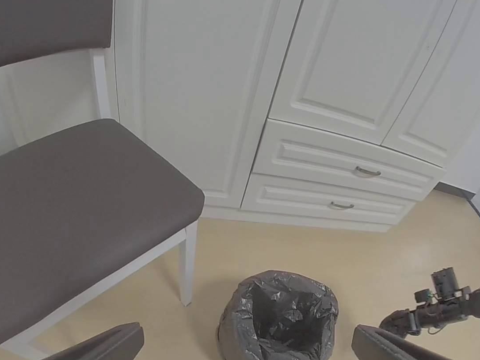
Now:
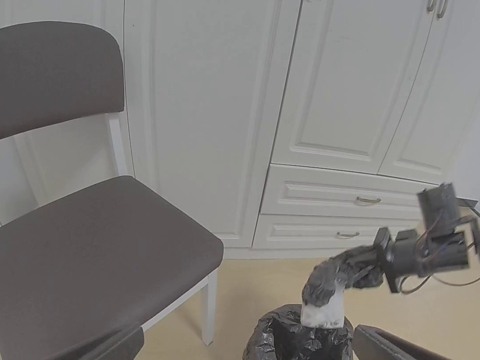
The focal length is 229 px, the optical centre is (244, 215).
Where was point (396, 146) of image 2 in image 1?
[404, 118]
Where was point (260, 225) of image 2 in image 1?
[250, 185]
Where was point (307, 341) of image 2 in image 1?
[288, 311]
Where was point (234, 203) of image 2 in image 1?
[225, 159]
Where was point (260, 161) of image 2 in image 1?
[257, 115]
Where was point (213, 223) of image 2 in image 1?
[201, 178]
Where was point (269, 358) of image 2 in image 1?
[246, 326]
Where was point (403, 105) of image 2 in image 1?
[417, 75]
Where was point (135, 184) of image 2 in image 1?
[116, 127]
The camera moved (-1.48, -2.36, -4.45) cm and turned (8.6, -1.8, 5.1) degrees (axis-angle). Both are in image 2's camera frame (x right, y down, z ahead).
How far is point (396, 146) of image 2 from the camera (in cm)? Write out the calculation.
Match in image 1: (404, 118)
Lens distortion: too large to triangulate
Depth ≈ 67.1 cm
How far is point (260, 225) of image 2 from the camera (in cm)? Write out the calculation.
Match in image 1: (250, 185)
Lens distortion: small
Without the rotation = (250, 185) rotated by (-8.6, 1.8, -5.1) degrees = (256, 219)
Parallax in y = 219 − 225 = -6 px, too small to triangulate
Depth ≈ 82.1 cm
